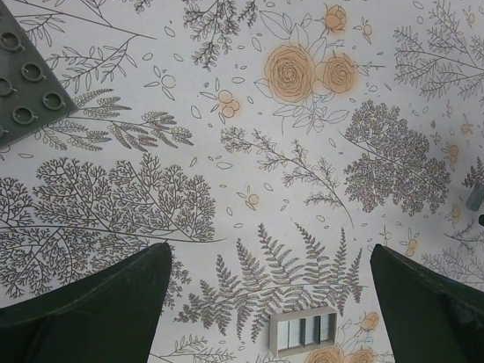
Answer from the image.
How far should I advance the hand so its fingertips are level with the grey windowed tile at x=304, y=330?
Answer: Roughly 1.9 cm ahead of the tips.
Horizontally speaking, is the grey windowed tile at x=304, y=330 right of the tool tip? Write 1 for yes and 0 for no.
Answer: 1
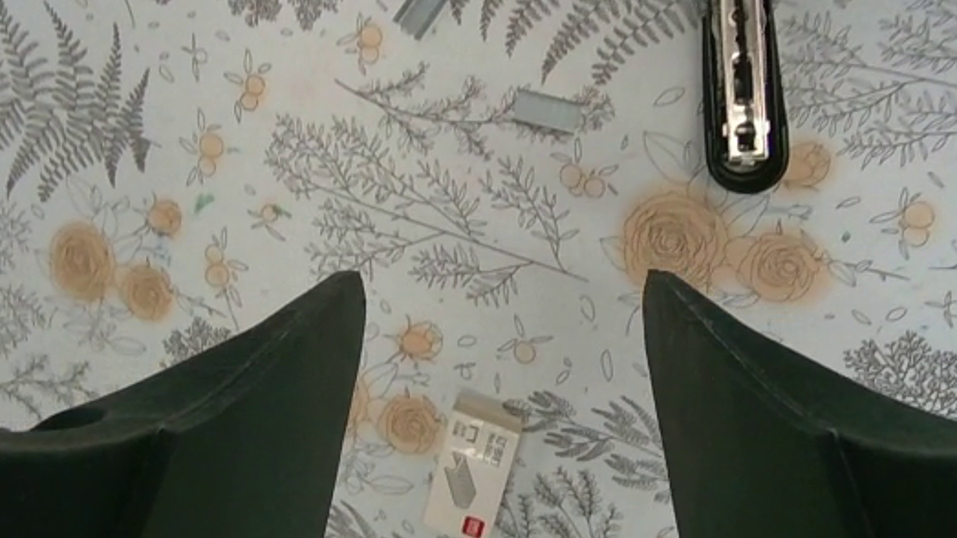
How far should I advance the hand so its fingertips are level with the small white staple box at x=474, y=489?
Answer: Roughly 1.6 cm ahead of the tips.
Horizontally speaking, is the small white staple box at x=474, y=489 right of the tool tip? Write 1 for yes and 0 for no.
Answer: 0
